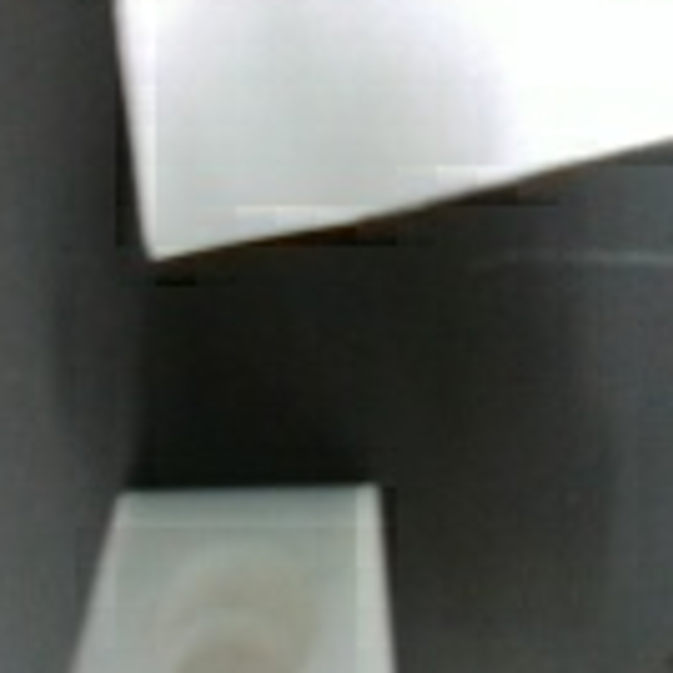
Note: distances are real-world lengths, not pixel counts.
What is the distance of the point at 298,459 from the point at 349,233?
17mm

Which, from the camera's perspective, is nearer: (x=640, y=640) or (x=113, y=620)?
(x=113, y=620)

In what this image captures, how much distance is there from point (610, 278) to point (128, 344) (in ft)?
0.178

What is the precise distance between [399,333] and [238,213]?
0.065 feet

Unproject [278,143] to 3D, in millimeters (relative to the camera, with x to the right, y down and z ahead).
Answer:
(-6, -12, 85)

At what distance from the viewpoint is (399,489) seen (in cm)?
9.5

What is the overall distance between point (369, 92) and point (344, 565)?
28 mm

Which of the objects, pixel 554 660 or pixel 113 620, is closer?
pixel 113 620

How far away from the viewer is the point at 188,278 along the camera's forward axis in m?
0.088

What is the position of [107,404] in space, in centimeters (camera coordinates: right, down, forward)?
(-2.7, 0.4, 9.1)

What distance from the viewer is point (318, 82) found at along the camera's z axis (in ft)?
0.275

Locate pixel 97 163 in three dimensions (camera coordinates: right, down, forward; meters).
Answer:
(-0.026, -0.011, 0.085)

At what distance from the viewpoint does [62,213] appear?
0.086m

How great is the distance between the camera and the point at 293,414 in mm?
92

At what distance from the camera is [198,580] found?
0.247 ft

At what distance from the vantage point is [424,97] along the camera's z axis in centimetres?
8.4

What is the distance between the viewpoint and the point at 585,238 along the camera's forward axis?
89 millimetres

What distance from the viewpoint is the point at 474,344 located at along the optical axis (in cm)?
9.1

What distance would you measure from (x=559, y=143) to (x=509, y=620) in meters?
0.034
